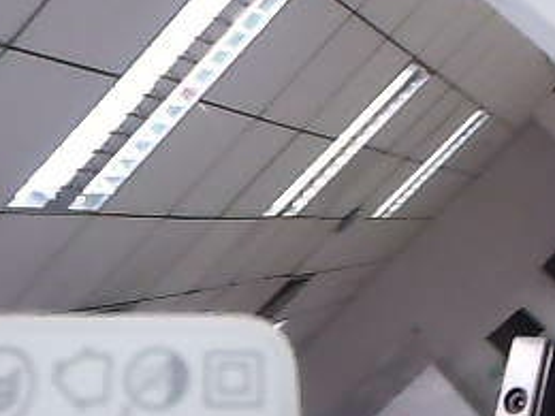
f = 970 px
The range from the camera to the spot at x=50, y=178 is 120 in.
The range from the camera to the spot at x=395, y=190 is 236 in.
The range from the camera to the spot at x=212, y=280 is 202 in.
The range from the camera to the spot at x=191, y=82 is 127 in.
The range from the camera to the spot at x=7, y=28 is 90 in.
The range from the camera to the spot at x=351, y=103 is 177 in.
